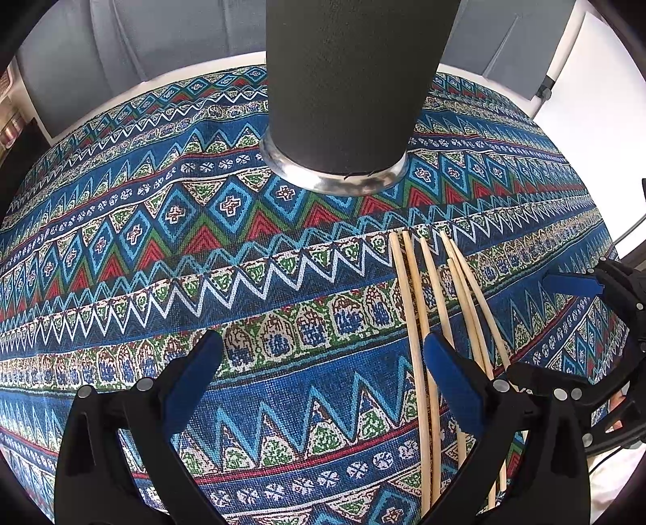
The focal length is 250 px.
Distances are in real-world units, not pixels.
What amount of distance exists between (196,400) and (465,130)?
33.3 cm

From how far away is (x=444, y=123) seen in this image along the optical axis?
0.737 ft

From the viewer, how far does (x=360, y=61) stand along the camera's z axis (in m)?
0.085

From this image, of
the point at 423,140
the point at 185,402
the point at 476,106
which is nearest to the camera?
the point at 185,402

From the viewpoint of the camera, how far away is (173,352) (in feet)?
0.350

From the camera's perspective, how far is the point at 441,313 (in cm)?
12.7

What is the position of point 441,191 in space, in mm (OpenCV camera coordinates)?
(92, -55, 172)

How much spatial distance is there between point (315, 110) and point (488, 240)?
0.493ft

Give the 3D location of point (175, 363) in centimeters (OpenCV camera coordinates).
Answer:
(-5.5, 3.8, 7.6)

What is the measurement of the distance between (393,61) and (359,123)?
0.041 metres

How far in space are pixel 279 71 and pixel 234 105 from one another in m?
0.132

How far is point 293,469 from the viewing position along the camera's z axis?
0.090m

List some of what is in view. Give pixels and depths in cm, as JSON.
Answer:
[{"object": "patterned tablecloth", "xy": [162, 250], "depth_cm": 12.8}, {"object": "loose chopsticks", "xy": [442, 307], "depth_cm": 12.8}, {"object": "black holder cup", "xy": [343, 89], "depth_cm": 9.9}]

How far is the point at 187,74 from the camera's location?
0.844 ft

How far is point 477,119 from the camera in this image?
0.830ft

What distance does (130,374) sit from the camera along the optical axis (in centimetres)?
9.7

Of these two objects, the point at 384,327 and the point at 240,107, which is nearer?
the point at 384,327

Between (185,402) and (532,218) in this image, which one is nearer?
(185,402)
